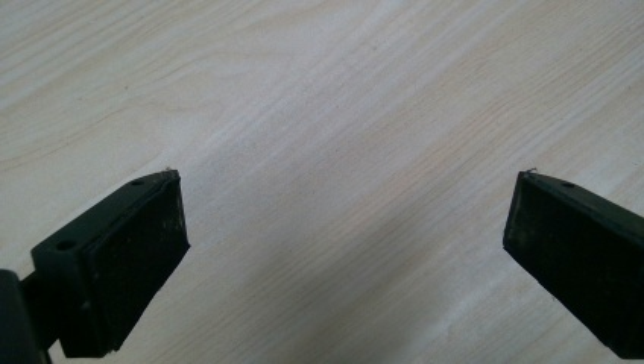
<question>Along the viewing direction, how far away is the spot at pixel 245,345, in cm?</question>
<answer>12.7 cm</answer>
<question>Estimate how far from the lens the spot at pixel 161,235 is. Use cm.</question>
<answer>8.0 cm</answer>
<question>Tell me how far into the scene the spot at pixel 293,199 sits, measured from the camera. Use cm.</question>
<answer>13.8 cm</answer>
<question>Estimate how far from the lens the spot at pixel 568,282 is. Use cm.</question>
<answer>7.3 cm</answer>
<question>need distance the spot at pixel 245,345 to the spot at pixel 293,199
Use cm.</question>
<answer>6.0 cm</answer>
